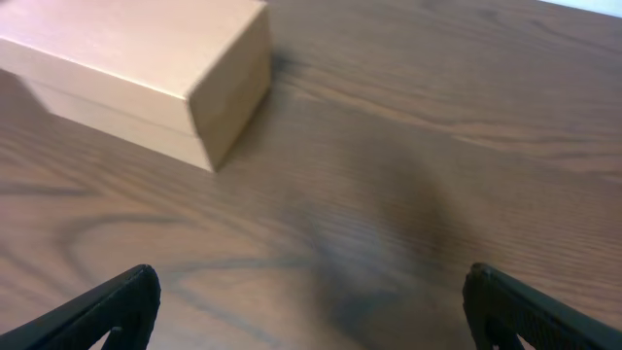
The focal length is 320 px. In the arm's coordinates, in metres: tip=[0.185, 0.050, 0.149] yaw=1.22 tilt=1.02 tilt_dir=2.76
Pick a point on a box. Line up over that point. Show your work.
Box: at (148, 68)
Where the gripper would land: (296, 344)
Gap right in the image ≈ -0.114 m
Gap up in the image ≈ 0.162 m
Image right, in the arm's axes = (cos(yaw), sin(yaw)) = (cos(1.22), sin(1.22)) = (0.344, 0.939)
Image up, in the arm's axes = (-sin(yaw), cos(yaw)) = (-0.939, 0.344)
Move = gap right × image right + gap up × image up = -0.114 × (0.344, 0.939) + 0.162 × (-0.939, 0.344) = (-0.191, -0.051) m
Target = tip + move = (0.185, 0.050) + (-0.191, -0.051) = (-0.006, -0.001) m
Length of the move = √((-0.191)² + (-0.051)²) = 0.198 m
Lined up already (within 0.02 m)? 0.198 ≥ 0.02, so no
